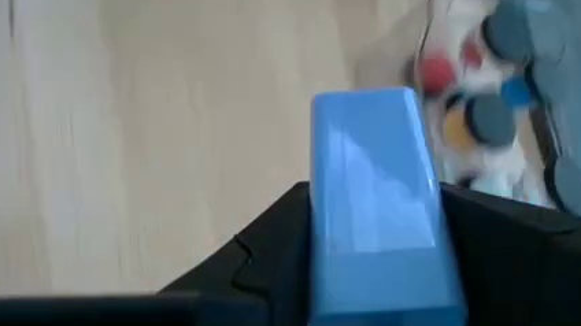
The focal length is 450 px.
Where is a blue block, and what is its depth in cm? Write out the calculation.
Location: (370, 202)
Opposite edges: (313, 232), (447, 232)
Apparent size = 447 − 313 = 134 px
Physical size ≈ 2.5 cm
Depth = focal length × physical size ÷ apparent size = 450 × 2.5 ÷ 134 = 8.4 cm
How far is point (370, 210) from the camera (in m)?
0.084
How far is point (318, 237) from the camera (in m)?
0.082
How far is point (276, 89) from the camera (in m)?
0.351
